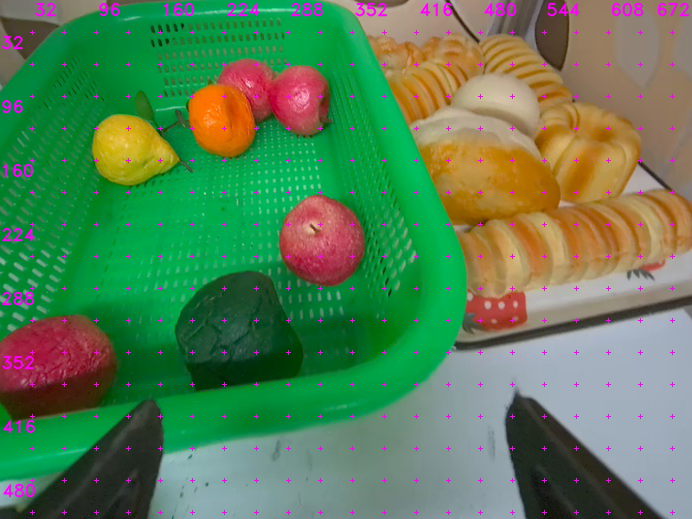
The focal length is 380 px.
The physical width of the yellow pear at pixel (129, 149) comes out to 5 cm.
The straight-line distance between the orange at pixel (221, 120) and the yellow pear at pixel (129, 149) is 7 cm.
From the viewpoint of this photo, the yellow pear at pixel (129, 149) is 31 cm away.
